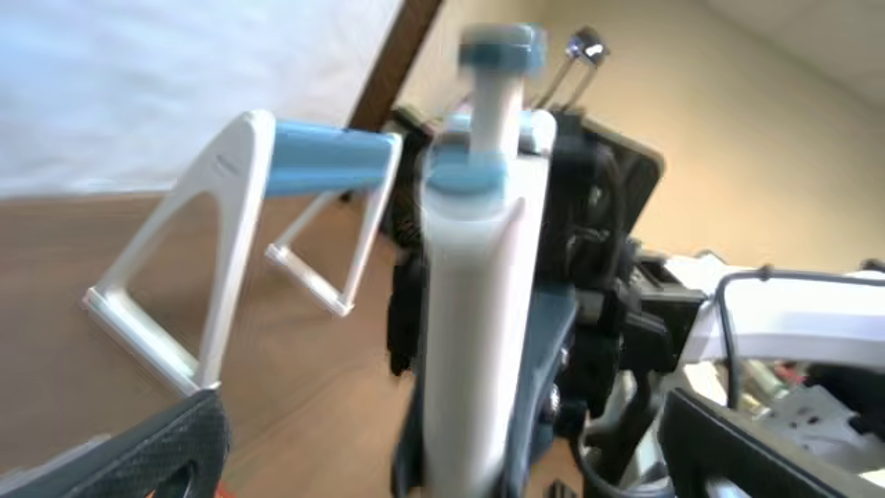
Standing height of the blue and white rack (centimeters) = 27.3
